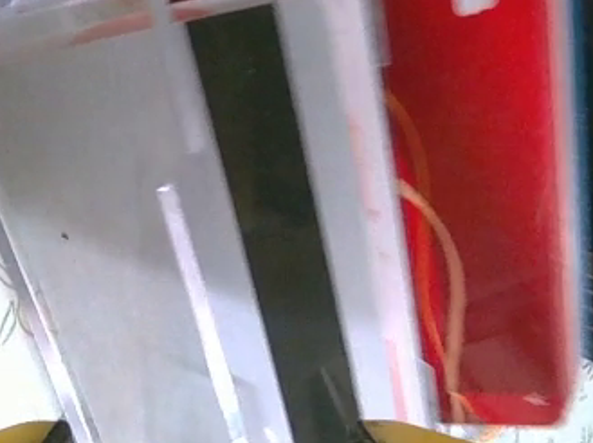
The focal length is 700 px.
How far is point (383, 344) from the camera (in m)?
0.109
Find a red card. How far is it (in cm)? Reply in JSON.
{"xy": [473, 78], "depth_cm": 10.3}
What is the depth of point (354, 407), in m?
0.114
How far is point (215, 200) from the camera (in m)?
0.102
